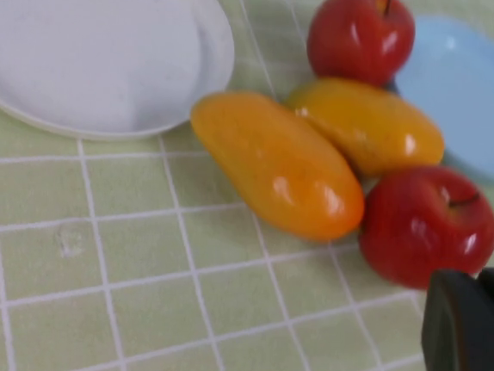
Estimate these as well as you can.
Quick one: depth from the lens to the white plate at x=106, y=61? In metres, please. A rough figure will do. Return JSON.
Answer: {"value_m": 0.34}
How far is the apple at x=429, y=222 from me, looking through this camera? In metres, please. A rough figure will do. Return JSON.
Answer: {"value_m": 0.29}
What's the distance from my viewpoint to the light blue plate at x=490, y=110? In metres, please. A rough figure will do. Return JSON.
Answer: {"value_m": 0.49}
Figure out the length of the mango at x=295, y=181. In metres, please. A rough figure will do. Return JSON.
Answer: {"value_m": 0.11}
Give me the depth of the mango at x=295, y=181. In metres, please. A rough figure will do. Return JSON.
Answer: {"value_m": 0.29}
